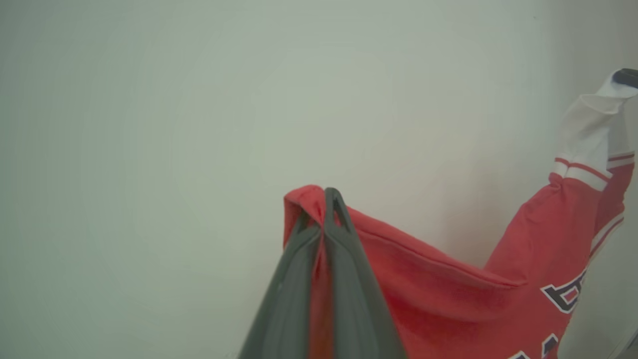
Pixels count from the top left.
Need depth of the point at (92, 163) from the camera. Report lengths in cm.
27.8 cm.
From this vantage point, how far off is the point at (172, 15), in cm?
29.9 cm.
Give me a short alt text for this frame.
Gripper holding up clothing against a plain wall
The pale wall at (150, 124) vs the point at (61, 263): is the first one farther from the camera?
Yes.
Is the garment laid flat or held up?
Held up, draped between two grips
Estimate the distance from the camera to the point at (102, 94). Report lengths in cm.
29.4 cm.
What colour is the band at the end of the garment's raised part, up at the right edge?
It's white.
